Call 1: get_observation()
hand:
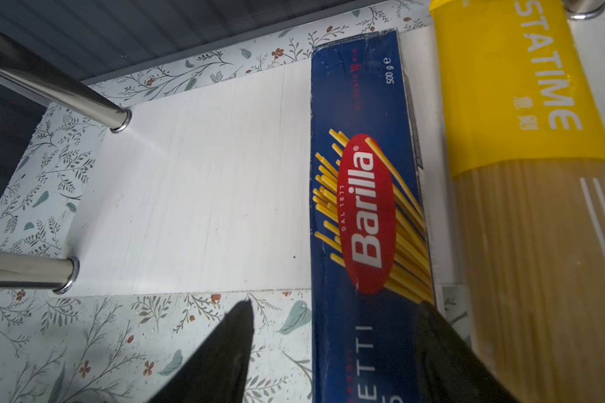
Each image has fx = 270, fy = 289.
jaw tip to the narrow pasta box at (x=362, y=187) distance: 7cm
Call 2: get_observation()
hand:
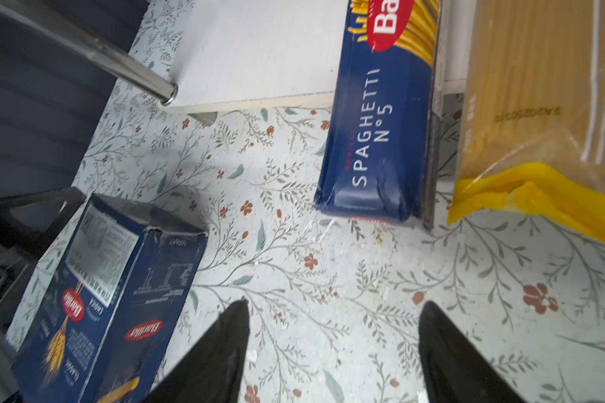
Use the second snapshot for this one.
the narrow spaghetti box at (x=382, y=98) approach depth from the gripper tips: 9cm
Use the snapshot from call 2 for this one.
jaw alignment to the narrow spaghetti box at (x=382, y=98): right 3cm, up 5cm
